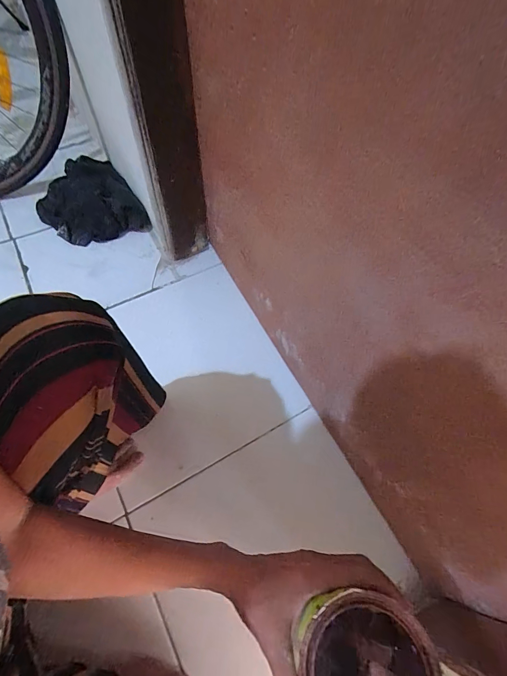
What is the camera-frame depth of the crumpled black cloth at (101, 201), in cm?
87.3
